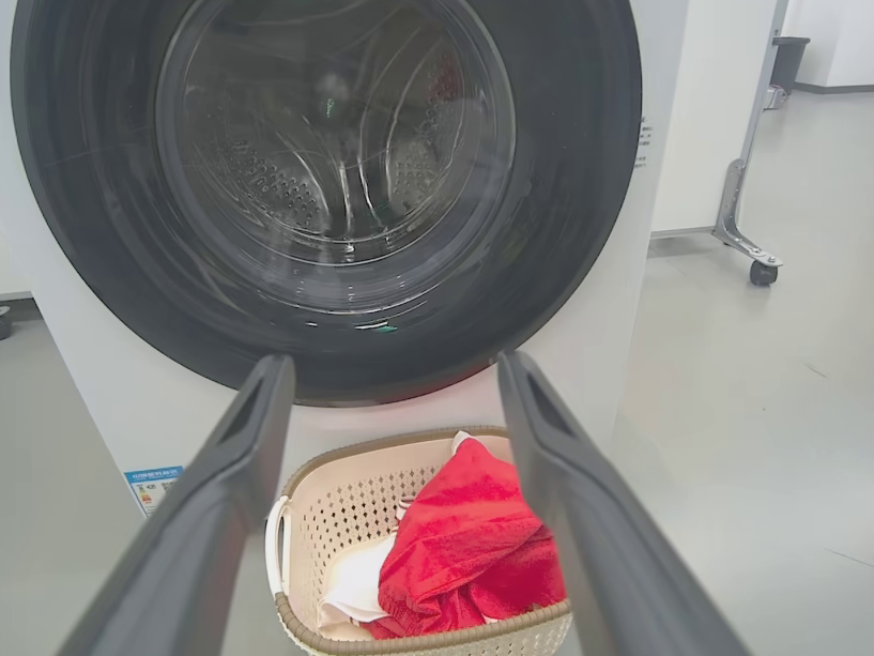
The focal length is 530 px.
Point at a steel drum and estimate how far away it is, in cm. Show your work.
Pixel: (333, 156)
Endpoints: (213, 229), (466, 6)
Apparent span = sqrt((466 - 213)^2 + (229 - 6)^2) = 337 px
Real span ≈ 27.1 cm
Depth = focal length * real span / apparent span = 530 * 27.1 / 337 = 42.6 cm
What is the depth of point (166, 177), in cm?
42.2
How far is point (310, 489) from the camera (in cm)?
52.3
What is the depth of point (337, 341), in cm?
47.6
